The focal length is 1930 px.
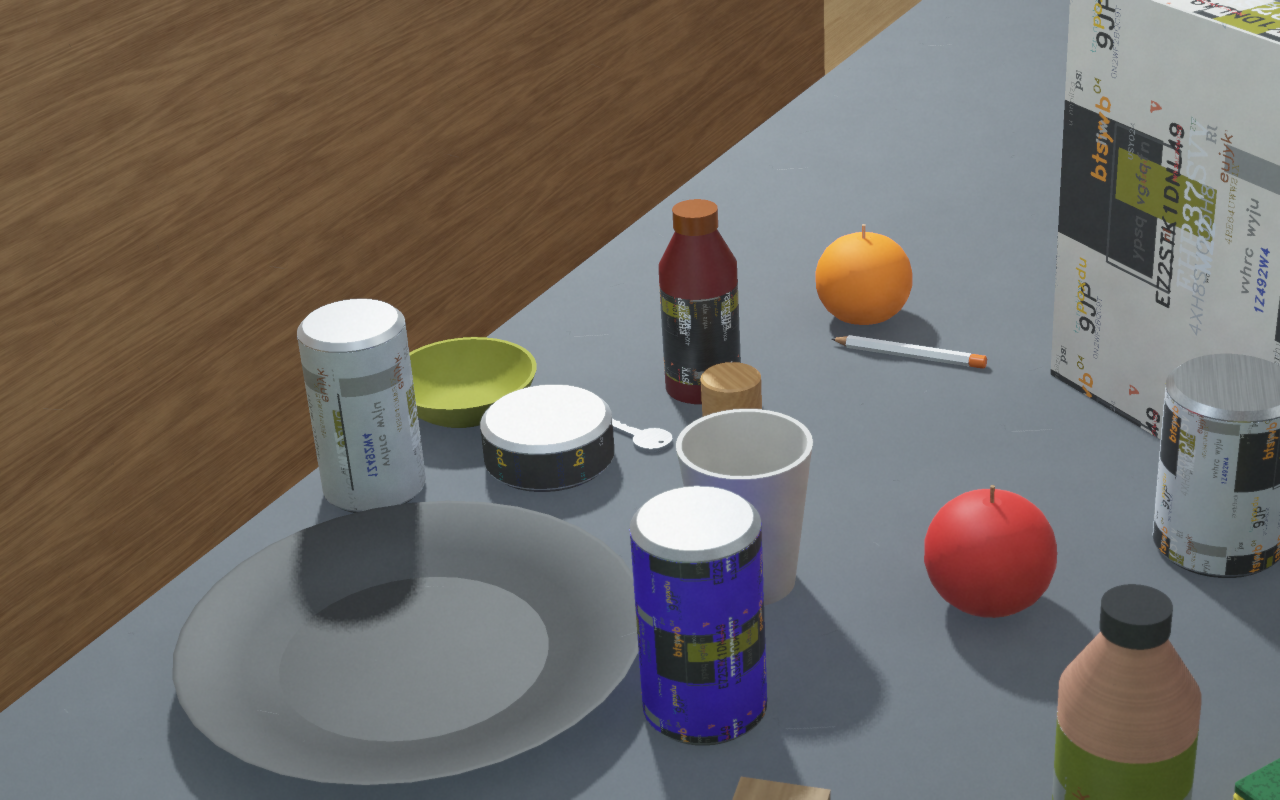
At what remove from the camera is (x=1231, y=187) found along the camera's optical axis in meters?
1.114

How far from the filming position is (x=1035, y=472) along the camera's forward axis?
1212mm

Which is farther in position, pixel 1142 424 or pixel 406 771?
pixel 1142 424

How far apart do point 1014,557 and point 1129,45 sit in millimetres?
329

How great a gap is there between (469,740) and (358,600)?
0.158 meters

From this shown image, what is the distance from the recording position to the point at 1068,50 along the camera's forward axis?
120.4 centimetres

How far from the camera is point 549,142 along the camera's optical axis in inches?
80.85

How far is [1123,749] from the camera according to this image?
83.0cm

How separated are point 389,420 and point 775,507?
262 mm

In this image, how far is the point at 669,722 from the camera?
996mm

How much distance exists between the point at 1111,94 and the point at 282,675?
603 mm

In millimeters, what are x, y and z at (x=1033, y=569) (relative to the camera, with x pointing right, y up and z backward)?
(213, -92, -1048)

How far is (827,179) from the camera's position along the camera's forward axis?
5.357ft

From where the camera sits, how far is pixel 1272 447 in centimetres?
105.7

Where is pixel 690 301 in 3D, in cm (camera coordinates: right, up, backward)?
(3.3, 6.5, -127.4)

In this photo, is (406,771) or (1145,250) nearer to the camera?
(406,771)

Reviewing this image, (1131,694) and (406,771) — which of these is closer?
(1131,694)
